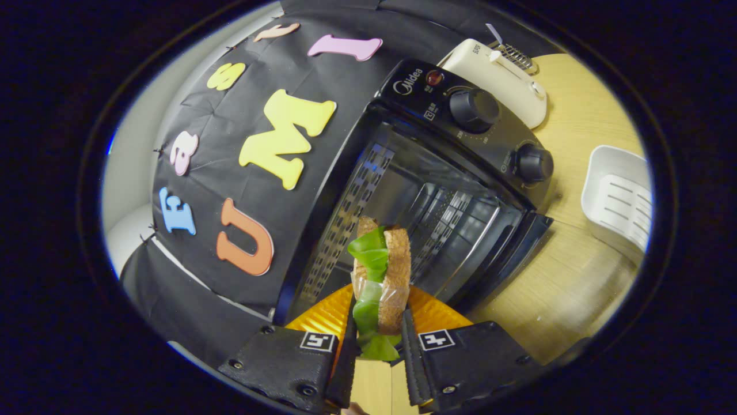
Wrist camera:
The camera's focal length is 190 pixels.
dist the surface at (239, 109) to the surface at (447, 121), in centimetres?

81.0 cm

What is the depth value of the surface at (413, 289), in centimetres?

12.2 cm

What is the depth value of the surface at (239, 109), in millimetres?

492 mm

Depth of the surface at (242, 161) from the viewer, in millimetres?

549 mm

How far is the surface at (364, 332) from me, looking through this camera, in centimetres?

9.2 cm

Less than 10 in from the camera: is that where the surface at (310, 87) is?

no

